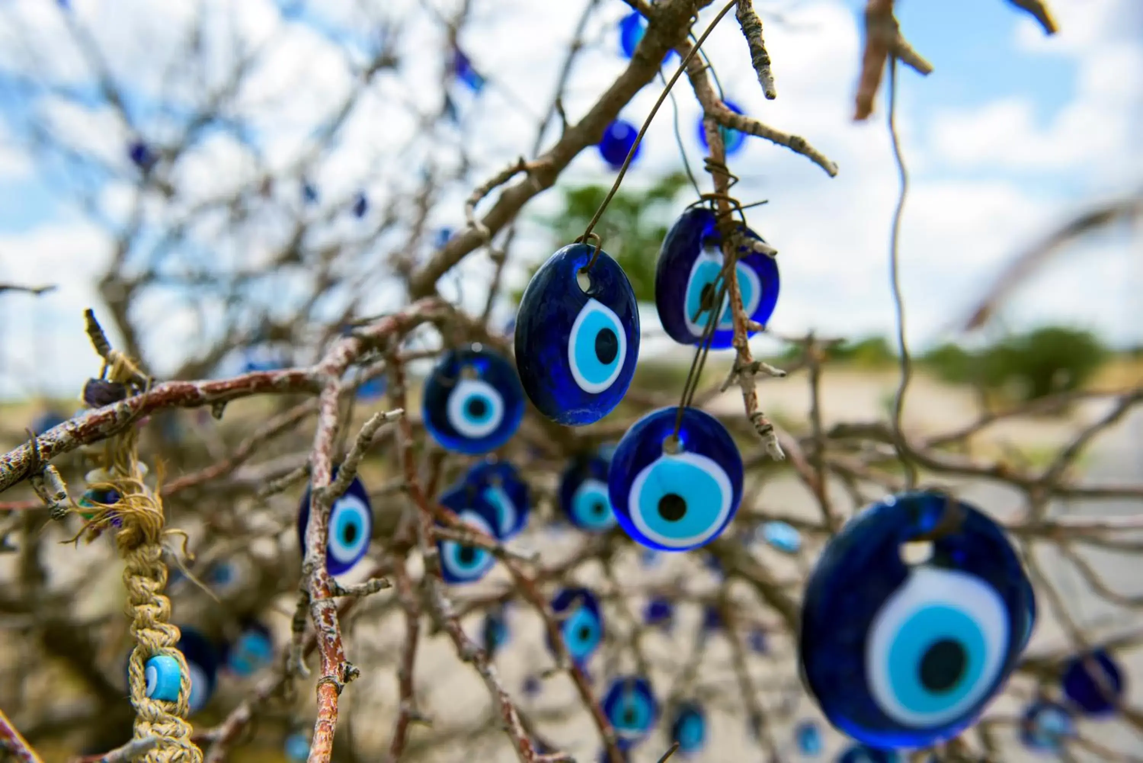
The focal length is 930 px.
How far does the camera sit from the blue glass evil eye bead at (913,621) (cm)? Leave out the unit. 25.0
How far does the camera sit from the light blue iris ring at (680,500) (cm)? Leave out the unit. 31.0
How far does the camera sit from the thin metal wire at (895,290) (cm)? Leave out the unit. 26.9
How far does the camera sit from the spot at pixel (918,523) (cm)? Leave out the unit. 25.4
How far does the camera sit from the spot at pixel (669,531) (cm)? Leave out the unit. 31.5
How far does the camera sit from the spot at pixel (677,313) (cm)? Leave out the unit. 32.0
